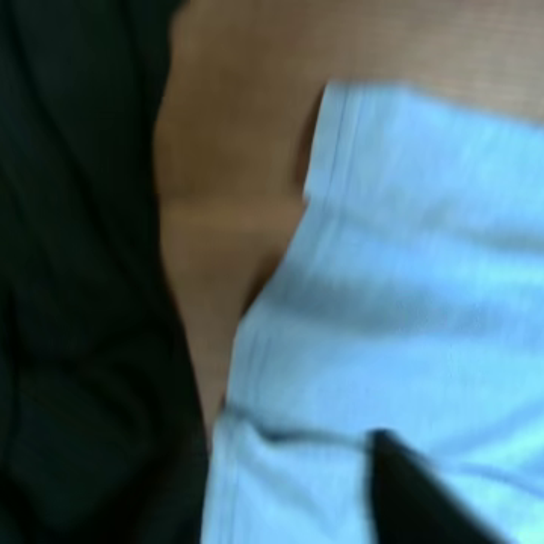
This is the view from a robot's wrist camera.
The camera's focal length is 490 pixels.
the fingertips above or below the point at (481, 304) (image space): Below.
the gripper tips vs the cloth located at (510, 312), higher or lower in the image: Lower.
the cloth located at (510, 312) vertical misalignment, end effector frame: Down 37 mm.
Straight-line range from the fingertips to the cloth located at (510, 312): 153 mm.
